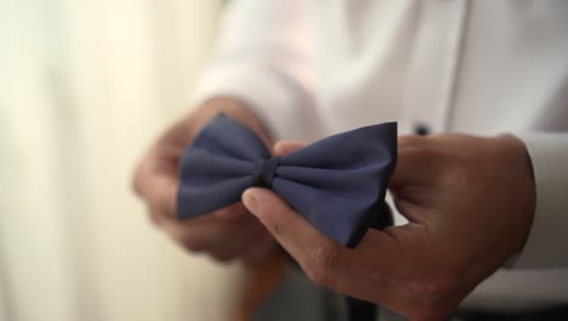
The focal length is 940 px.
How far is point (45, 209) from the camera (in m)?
0.76
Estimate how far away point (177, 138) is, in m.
0.72
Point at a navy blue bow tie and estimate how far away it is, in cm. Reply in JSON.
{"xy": [296, 175], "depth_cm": 51.0}
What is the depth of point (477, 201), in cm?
49.8
